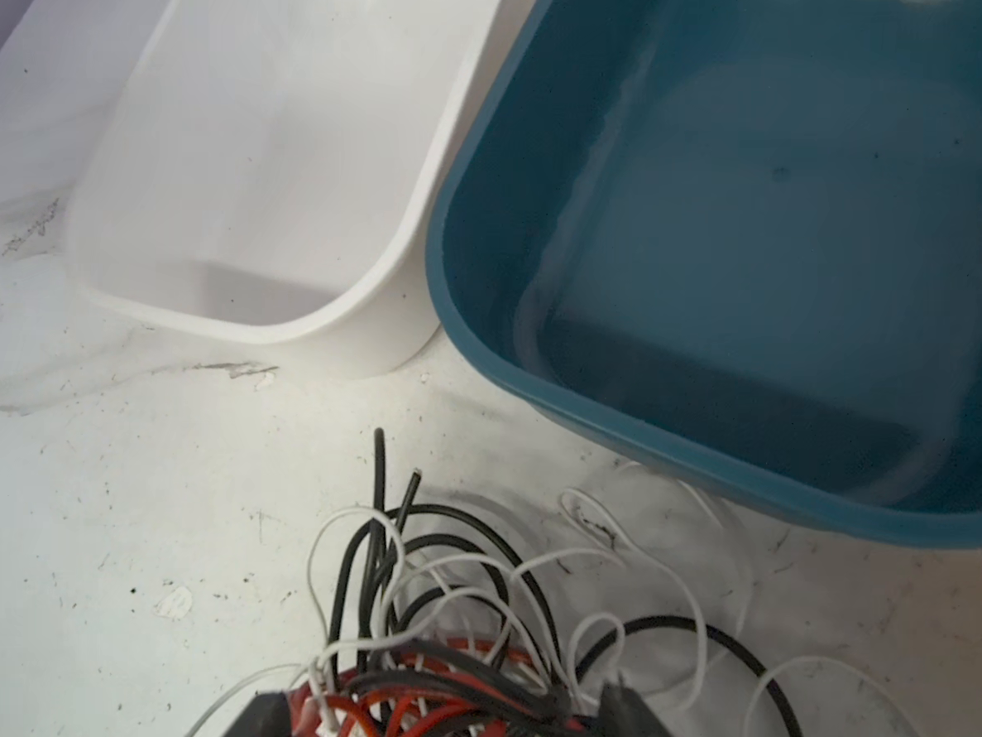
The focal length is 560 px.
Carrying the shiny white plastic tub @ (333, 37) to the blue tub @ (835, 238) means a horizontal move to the right in the frame.
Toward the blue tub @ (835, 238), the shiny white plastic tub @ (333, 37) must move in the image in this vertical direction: down.
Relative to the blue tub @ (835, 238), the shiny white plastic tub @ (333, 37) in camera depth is farther.
